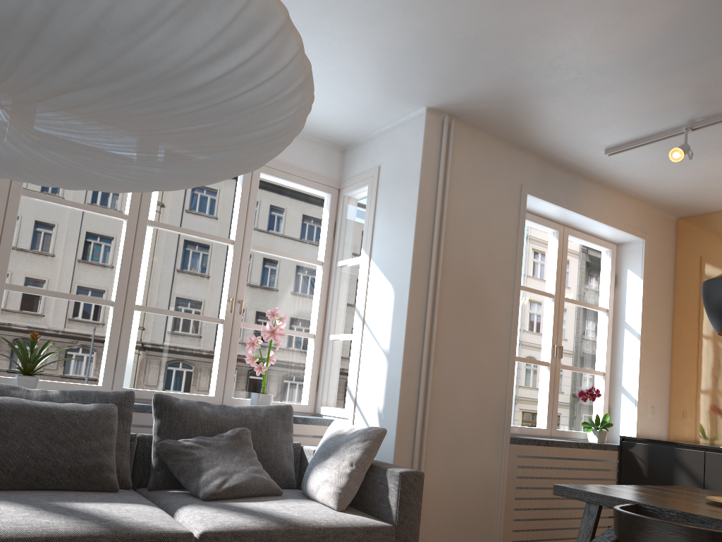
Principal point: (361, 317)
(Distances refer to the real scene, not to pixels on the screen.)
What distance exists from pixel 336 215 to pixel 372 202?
0.48 m

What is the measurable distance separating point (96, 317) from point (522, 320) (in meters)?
35.4

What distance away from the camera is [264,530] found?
8.31 ft

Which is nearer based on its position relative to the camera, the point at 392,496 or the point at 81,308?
the point at 392,496

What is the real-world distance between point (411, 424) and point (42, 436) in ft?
6.40

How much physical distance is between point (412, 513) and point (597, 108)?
2545 millimetres

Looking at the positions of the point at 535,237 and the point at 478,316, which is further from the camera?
the point at 535,237

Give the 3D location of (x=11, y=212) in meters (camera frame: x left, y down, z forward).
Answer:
(1.91, -0.57, 3.41)

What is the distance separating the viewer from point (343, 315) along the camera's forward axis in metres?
31.3

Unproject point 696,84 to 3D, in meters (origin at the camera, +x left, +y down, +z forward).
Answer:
(-1.78, -1.24, 3.31)

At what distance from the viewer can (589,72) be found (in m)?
3.30

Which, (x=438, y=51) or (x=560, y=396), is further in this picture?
(x=560, y=396)

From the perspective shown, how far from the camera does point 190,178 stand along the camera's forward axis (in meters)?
1.62

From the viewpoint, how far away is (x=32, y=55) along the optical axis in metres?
1.02

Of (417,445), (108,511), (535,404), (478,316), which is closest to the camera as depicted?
(108,511)

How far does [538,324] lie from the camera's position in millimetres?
49052

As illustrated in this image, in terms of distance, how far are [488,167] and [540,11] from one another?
4.50ft

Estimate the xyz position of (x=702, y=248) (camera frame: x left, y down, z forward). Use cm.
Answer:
(-285, -58, 520)

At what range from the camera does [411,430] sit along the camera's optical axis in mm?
3687

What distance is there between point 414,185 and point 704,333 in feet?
9.55

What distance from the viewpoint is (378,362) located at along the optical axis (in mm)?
3880

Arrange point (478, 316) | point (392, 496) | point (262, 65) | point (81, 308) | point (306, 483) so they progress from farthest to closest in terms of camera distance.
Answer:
point (81, 308)
point (478, 316)
point (306, 483)
point (392, 496)
point (262, 65)

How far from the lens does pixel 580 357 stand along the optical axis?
49.3 m
